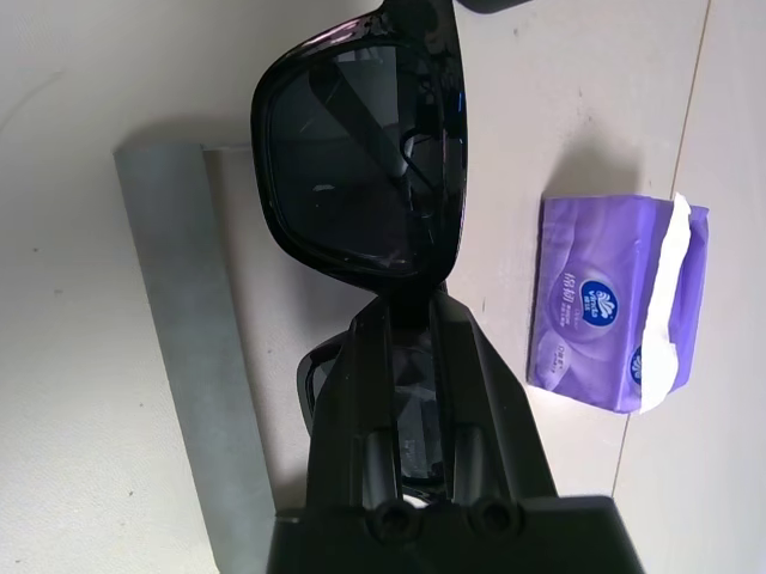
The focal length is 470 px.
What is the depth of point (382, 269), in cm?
12.5
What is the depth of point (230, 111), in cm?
17.5
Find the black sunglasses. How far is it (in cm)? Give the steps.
Location: (360, 179)
Endpoints: (251, 146), (467, 146)
Apparent size = 467 - 251 = 216 px
Actual size ~ 5.4 cm
Depth = focal length * actual size / apparent size = 470 * 5.4 / 216 = 11.8 cm
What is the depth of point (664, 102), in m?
0.37
